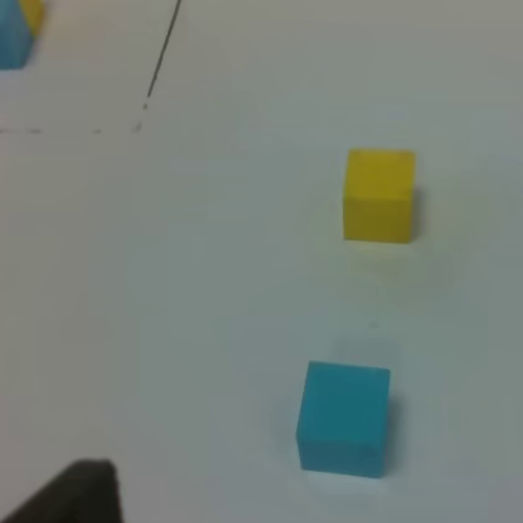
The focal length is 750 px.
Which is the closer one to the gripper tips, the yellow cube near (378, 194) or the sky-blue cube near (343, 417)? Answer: The sky-blue cube is closer.
